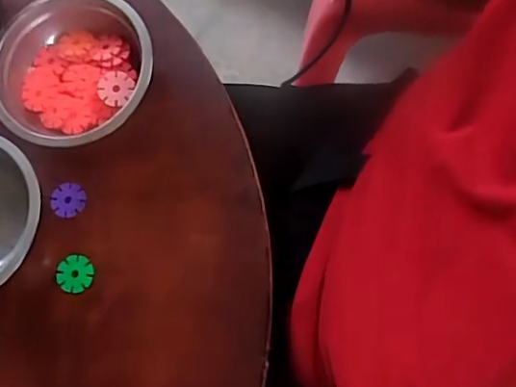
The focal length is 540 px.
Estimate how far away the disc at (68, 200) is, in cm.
48.4
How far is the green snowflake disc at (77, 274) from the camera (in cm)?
46.7
